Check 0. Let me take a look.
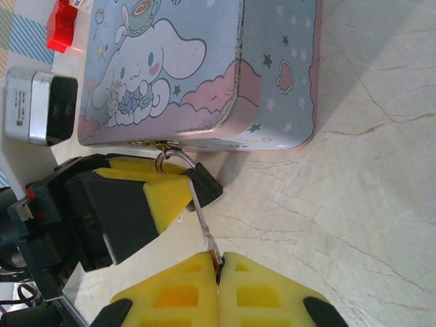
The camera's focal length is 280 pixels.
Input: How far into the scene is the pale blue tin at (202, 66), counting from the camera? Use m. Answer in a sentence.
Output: From where the picture was taken, the pale blue tin at (202, 66) is about 0.12 m away.
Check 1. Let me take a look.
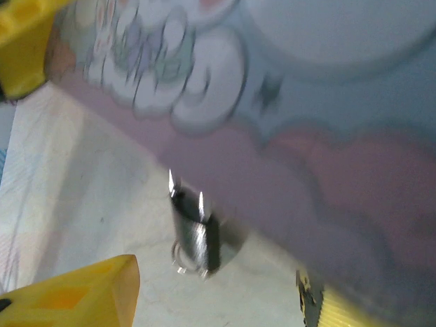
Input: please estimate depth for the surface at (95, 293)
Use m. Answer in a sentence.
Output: The surface at (95, 293) has a depth from the camera of 0.07 m.
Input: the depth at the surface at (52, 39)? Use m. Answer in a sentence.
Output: The depth of the surface at (52, 39) is 0.13 m.
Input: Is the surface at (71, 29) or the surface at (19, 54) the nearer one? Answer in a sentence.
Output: In this photo, of the surface at (71, 29) and the surface at (19, 54), the one closer to the camera is the surface at (71, 29).
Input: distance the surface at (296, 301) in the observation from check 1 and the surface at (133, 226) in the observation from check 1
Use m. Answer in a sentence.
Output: The distance from the surface at (296, 301) in the observation from check 1 to the surface at (133, 226) in the observation from check 1 is 0.12 m.
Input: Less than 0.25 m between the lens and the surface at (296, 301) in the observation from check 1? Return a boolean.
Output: True
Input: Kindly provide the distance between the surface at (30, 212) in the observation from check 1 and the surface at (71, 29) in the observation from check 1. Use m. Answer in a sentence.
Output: The estimated distance from the surface at (71, 29) in the observation from check 1 to the surface at (30, 212) in the observation from check 1 is 0.32 m.
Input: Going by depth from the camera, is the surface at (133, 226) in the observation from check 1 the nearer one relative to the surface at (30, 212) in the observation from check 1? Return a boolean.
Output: True
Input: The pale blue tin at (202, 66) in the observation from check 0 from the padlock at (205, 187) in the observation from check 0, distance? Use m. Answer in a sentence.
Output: The direct distance between the pale blue tin at (202, 66) in the observation from check 0 and the padlock at (205, 187) in the observation from check 0 works out to 0.10 m.
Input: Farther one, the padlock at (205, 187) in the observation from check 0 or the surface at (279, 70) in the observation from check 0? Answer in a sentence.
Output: Between the padlock at (205, 187) in the observation from check 0 and the surface at (279, 70) in the observation from check 0, the one lying at greater depth is the padlock at (205, 187) in the observation from check 0.
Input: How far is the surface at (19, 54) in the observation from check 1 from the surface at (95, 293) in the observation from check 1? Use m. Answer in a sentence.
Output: The real-world distance between the surface at (19, 54) in the observation from check 1 and the surface at (95, 293) in the observation from check 1 is approximately 0.13 m.
